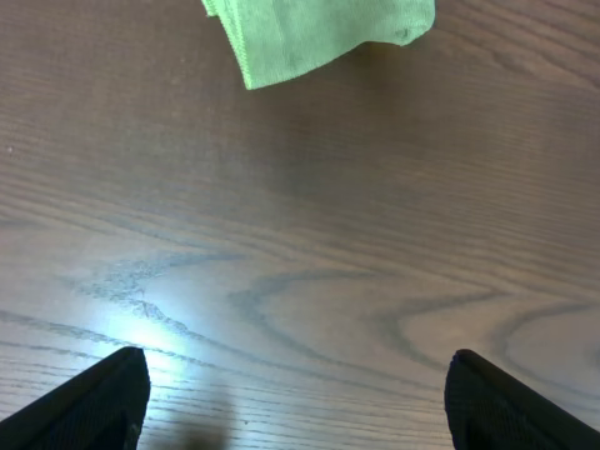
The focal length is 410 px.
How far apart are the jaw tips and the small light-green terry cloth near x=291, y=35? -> 0.261 m
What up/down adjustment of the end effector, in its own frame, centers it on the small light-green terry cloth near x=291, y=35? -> 0.067 m up
